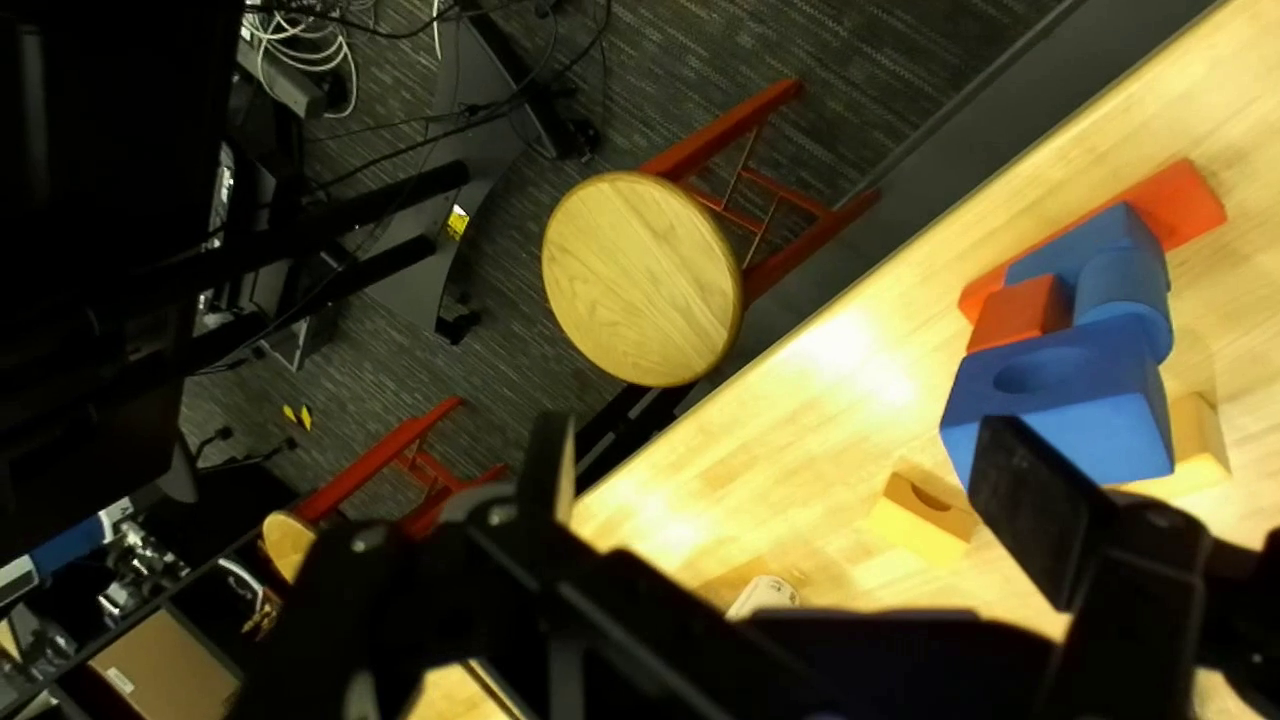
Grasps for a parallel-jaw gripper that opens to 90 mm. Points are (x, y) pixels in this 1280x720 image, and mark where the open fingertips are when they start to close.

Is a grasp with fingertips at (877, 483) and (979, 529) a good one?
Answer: Yes

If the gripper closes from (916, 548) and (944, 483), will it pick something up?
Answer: Yes

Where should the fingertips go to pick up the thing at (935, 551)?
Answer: [[872, 492], [977, 532]]

